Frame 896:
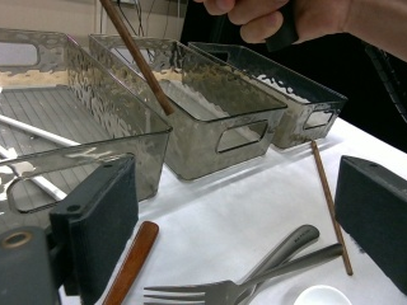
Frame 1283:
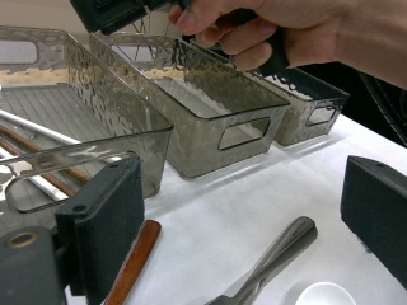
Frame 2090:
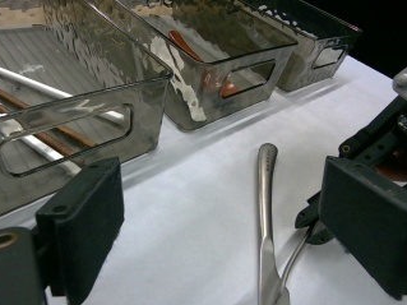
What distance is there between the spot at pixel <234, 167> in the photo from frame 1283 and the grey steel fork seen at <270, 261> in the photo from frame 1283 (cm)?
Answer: 13.1 centimetres
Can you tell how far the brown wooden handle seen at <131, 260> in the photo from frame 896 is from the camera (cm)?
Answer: 20.3 centimetres, roughly.
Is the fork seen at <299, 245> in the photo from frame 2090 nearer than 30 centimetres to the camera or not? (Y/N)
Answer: Y.
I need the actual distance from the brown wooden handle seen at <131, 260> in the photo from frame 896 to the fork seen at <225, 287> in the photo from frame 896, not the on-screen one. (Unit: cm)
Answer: ~7.2 centimetres
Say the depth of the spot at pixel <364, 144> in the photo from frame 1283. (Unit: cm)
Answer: Somewhere near 48.4 centimetres.
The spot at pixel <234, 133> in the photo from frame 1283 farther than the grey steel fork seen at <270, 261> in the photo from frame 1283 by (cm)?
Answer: It's 17.0 centimetres deeper.
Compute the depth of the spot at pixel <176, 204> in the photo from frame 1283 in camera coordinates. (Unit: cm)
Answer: Around 26.7 centimetres.
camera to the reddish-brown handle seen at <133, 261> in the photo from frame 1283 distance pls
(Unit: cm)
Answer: 20.3 centimetres, roughly.
